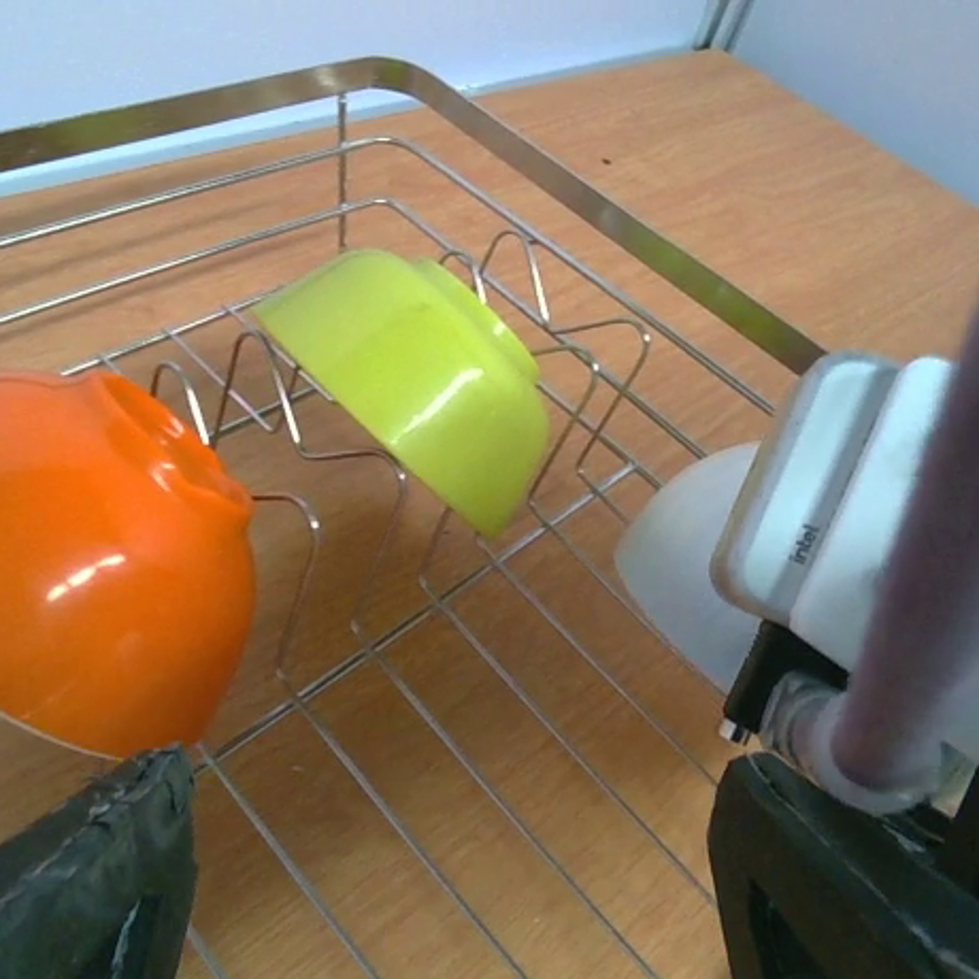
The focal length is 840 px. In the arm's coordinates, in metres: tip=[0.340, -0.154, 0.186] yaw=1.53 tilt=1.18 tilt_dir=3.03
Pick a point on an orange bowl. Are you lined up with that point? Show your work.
Orange bowl: at (41, 543)
Going straight down, the gripper lands: below the picture
Offset right in the picture ≈ -0.079 m
Offset up in the picture ≈ 0.070 m
Picture right, in the arm's axes = (cos(yaw), sin(yaw)) = (cos(1.53), sin(1.53)) = (0.041, 0.999)
Picture up, in the arm's axes = (-sin(yaw), cos(yaw)) = (-0.999, 0.041)
Move = offset right × picture right + offset up × picture up = -0.079 × (0.041, 0.999) + 0.070 × (-0.999, 0.041) = (-0.073, -0.076) m
New position = tip + move = (0.340, -0.154) + (-0.073, -0.076) = (0.267, -0.230) m
Length of the move = √((-0.073)² + (-0.076)²) = 0.105 m
Lined up (within 0.02 m)? 0.105 ≥ 0.02, so no
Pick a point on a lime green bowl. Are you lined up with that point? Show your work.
Lime green bowl: at (413, 384)
Going straight down, the gripper lands: below the picture
Offset right in the picture ≈ -0.002 m
Offset up in the picture ≈ 0.145 m
Picture right, in the arm's axes = (cos(yaw), sin(yaw)) = (cos(1.53), sin(1.53)) = (0.041, 0.999)
Picture up, in the arm's axes = (-sin(yaw), cos(yaw)) = (-0.999, 0.041)
Move = offset right × picture right + offset up × picture up = -0.002 × (0.041, 0.999) + 0.145 × (-0.999, 0.041) = (-0.145, 0.004) m
New position = tip + move = (0.340, -0.154) + (-0.145, 0.004) = (0.195, -0.150) m
Length of the move = √((-0.145)² + 0.004²) = 0.145 m
Lined up (within 0.02 m)? 0.145 ≥ 0.02, so no
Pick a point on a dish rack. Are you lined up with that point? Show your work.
Dish rack: at (584, 196)
Going straight down, the gripper lands: below the picture
Offset right in the picture ≈ 0.060 m
Offset up in the picture ≈ 0.271 m
Picture right, in the arm's axes = (cos(yaw), sin(yaw)) = (cos(1.53), sin(1.53)) = (0.041, 0.999)
Picture up, in the arm's axes = (-sin(yaw), cos(yaw)) = (-0.999, 0.041)
Move = offset right × picture right + offset up × picture up = 0.060 × (0.041, 0.999) + 0.271 × (-0.999, 0.041) = (-0.268, 0.071) m
New position = tip + move = (0.340, -0.154) + (-0.268, 0.071) = (0.072, -0.083) m
Length of the move = √((-0.268)² + 0.071²) = 0.277 m
Lined up (within 0.02 m)? 0.277 ≥ 0.02, so no
